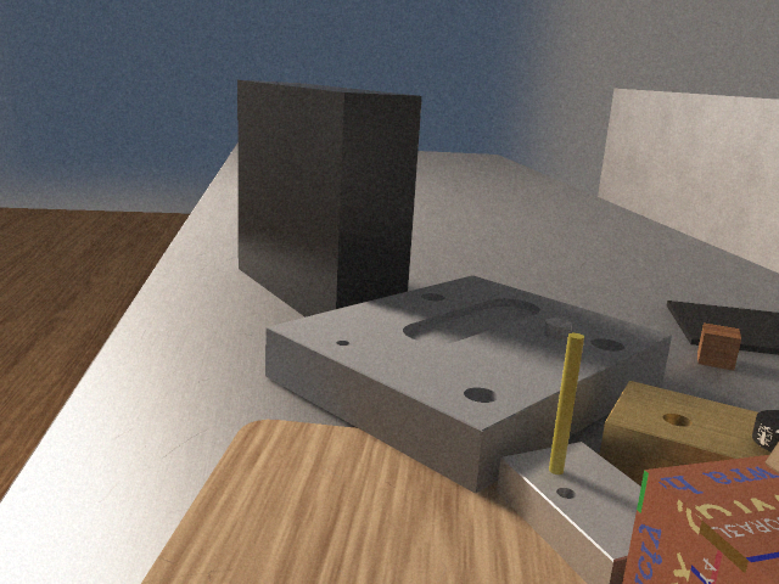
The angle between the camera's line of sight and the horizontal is 17°.
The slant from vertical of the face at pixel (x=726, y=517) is 90°.
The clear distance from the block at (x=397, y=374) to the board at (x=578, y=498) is 0.005 m.
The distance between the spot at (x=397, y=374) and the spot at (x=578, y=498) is 0.095 m.
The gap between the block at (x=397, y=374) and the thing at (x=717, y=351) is 0.045 m.
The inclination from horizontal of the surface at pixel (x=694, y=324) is 0°.
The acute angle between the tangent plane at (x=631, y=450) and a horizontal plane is 90°.
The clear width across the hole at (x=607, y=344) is 0.017 m.
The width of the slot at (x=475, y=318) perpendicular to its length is 0.031 m.
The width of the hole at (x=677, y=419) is 0.011 m.
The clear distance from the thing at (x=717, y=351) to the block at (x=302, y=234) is 0.176 m.
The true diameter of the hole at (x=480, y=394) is 0.014 m.
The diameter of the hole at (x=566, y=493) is 0.007 m.
